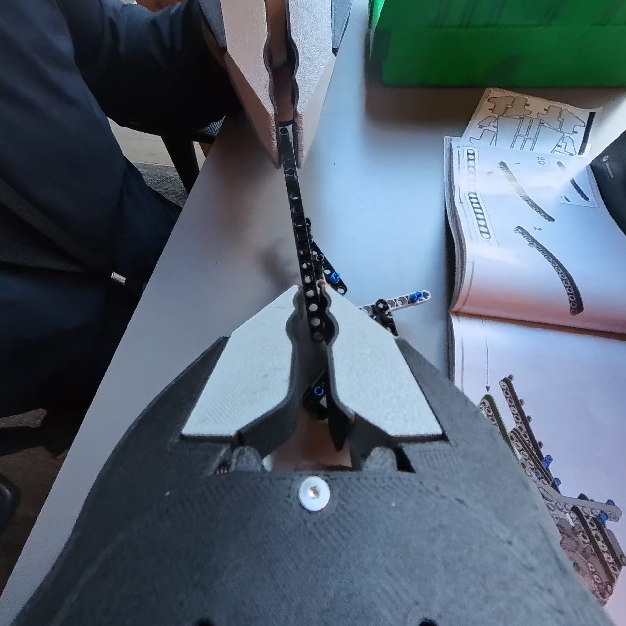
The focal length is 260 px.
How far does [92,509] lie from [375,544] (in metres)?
0.053

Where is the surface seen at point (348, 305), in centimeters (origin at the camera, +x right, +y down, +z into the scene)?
(1.5, -0.3, 11.5)

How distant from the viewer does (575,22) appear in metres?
0.231

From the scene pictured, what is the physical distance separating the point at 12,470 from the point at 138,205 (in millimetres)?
1124

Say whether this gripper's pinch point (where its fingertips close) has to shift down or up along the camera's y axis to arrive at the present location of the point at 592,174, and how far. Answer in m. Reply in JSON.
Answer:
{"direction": "up", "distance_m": 0.111}

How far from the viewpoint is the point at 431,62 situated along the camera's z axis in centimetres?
26.9

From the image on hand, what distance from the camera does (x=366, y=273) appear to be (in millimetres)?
213

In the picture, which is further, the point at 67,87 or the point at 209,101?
the point at 209,101

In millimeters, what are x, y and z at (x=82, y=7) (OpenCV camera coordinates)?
(-209, -277, 238)

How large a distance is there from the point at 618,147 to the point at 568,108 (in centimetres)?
9.1

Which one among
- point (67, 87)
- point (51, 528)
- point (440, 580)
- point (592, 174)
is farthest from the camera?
point (592, 174)

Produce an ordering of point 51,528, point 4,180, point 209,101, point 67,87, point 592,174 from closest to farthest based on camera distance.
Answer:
point 51,528, point 4,180, point 67,87, point 592,174, point 209,101

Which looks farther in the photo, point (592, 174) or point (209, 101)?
point (209, 101)

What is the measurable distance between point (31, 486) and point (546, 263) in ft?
4.408

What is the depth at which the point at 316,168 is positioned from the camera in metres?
0.257

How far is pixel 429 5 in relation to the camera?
228 mm

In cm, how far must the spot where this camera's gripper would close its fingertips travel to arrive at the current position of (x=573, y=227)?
21.8

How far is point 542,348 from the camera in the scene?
0.592ft

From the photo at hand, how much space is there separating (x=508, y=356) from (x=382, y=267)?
0.107m

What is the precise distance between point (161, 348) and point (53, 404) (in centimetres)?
22.9

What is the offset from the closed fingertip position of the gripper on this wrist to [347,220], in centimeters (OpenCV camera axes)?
(3.1, -6.8, 8.0)

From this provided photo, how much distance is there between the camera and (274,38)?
178 millimetres

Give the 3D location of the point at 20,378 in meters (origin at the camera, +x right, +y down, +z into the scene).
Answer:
(-0.249, 0.055, 0.223)

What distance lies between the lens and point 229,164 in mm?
262

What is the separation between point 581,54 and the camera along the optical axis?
25.3 cm

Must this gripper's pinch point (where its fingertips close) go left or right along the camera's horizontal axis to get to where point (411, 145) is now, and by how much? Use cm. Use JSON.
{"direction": "right", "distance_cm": 9.9}

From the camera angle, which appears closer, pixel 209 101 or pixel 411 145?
pixel 411 145
